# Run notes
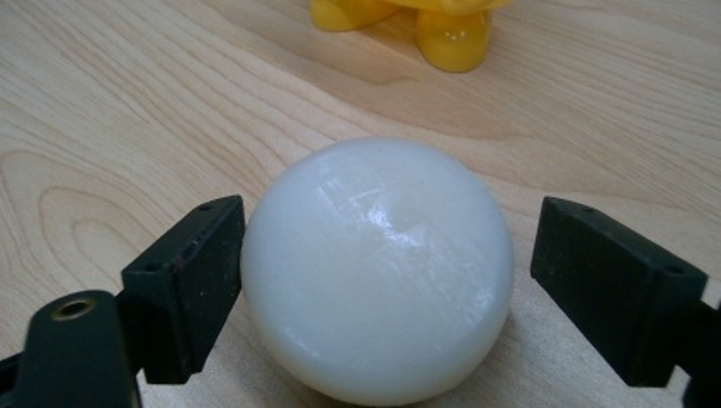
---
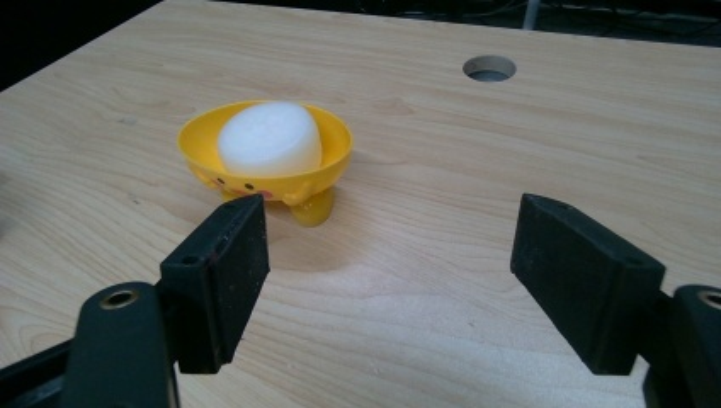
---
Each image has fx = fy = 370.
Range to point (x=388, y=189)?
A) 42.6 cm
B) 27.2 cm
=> B
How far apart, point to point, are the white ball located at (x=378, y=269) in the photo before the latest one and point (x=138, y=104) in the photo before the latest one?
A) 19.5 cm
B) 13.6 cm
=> B
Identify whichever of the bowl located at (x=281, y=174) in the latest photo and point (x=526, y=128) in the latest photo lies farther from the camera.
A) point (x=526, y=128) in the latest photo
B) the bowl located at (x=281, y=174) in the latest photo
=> A
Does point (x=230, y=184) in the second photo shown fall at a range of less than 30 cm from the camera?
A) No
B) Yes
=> B
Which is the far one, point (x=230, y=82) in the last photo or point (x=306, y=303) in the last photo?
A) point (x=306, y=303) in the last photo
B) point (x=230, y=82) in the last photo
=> B
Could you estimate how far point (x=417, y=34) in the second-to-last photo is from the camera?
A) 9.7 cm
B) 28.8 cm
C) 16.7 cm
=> C
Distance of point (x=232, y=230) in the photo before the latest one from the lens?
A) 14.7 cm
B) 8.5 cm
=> B
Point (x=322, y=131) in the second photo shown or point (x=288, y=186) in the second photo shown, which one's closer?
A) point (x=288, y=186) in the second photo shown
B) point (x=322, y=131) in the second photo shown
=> A
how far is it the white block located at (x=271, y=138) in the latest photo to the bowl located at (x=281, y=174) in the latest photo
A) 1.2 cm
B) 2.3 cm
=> B
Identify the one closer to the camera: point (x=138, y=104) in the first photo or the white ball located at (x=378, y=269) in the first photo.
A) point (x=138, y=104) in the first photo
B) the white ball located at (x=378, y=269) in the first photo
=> B
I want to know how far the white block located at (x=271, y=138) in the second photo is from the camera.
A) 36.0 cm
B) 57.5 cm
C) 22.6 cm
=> C
